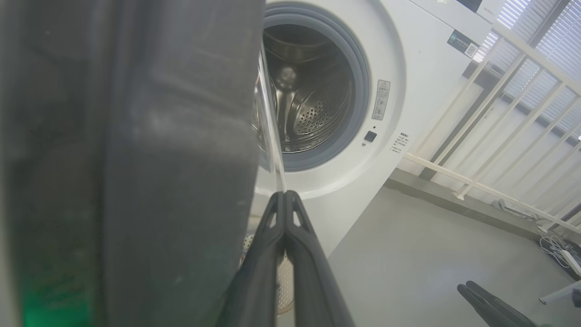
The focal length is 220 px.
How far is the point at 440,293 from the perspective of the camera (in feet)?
2.407

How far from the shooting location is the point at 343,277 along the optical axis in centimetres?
65.6

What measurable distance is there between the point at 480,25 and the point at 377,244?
0.715 m

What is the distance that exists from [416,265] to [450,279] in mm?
136

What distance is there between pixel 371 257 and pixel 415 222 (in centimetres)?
38.9

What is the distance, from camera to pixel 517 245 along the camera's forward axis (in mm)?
1161

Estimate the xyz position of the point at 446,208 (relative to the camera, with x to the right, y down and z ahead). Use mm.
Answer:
(871, 274, 1218)

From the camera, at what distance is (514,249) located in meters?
1.112

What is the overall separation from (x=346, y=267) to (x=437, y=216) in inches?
28.15

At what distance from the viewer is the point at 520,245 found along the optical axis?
1.174 metres

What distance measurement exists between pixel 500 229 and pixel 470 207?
25.8 centimetres

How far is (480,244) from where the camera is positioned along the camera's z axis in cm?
104.4

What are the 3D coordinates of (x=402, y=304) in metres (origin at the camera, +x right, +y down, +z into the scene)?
(0.342, 0.432, 0.657)

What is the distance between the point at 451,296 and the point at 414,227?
0.949ft

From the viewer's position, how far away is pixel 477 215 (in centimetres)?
121.7

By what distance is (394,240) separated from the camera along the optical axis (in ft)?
2.840

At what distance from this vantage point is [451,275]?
81.7cm

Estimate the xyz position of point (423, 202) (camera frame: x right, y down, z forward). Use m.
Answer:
(0.716, 0.230, 1.176)
